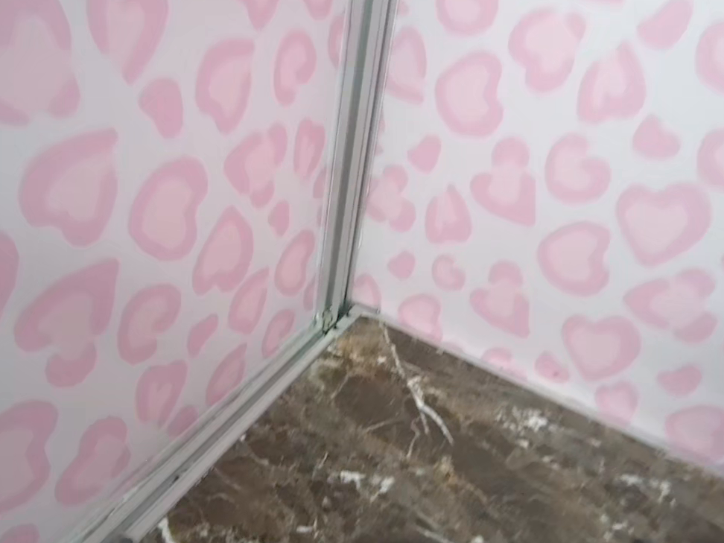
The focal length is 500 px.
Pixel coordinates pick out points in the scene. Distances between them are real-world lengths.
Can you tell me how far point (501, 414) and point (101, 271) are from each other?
0.36 metres

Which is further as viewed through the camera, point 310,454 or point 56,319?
point 310,454

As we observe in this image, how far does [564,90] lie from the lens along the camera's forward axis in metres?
0.44

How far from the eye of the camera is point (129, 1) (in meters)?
0.28

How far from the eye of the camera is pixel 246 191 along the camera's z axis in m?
0.43

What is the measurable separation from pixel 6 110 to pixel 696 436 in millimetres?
603

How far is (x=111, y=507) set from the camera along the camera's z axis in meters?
0.39

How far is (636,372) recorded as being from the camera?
19.36 inches

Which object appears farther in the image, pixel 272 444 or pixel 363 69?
pixel 363 69

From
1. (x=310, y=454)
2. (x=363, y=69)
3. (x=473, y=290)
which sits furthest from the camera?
(x=473, y=290)

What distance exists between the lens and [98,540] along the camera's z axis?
37.0 cm

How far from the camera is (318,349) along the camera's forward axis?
0.52m

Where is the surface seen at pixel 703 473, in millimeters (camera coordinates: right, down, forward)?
(316, 175, 449)

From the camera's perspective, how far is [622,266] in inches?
18.30

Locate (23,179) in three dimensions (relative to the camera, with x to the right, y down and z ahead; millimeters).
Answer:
(-174, -44, 264)

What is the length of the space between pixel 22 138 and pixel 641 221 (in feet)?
1.52

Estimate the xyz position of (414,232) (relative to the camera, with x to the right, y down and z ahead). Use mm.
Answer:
(58, -40, 556)

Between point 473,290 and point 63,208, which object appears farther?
point 473,290

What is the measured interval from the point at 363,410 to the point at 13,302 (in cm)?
28.0

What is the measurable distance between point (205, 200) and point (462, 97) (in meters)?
0.26

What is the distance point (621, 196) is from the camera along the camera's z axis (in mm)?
445

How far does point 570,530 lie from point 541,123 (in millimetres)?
324

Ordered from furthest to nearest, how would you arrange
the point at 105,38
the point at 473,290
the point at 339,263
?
the point at 339,263 → the point at 473,290 → the point at 105,38
